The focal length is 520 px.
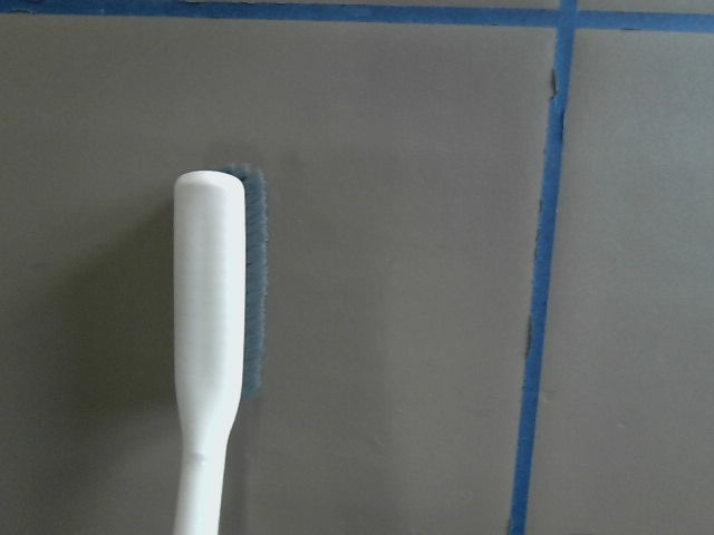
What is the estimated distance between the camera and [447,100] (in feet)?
1.019

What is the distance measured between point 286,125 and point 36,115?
6.68 inches

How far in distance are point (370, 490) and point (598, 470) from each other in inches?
5.77

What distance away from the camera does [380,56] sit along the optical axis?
31.2 cm

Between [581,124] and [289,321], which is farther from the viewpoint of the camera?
[289,321]

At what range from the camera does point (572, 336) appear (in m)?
0.319

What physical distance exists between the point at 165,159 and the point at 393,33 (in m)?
0.164

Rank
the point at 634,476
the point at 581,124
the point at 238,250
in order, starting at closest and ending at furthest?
1. the point at 238,250
2. the point at 581,124
3. the point at 634,476

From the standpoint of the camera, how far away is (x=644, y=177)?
0.996ft

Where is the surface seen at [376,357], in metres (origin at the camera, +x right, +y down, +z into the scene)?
(0.012, 0.059, 0.334)

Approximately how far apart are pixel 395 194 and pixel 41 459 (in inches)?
12.43

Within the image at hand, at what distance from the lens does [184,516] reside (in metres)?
0.281

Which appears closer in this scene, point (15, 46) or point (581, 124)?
point (581, 124)

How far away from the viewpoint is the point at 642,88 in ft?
0.978

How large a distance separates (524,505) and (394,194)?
21.8 cm

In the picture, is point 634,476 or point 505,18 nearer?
point 505,18

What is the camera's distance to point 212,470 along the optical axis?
0.285m

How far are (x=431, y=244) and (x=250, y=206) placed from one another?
11.7 centimetres

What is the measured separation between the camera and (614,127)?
30.2 cm

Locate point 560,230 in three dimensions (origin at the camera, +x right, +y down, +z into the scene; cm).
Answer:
(12.2, -2.2, 31.2)

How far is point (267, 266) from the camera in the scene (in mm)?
335

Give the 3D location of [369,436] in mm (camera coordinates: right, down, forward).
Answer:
(8, 113, 341)

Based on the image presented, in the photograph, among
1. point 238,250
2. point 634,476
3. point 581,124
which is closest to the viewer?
point 238,250
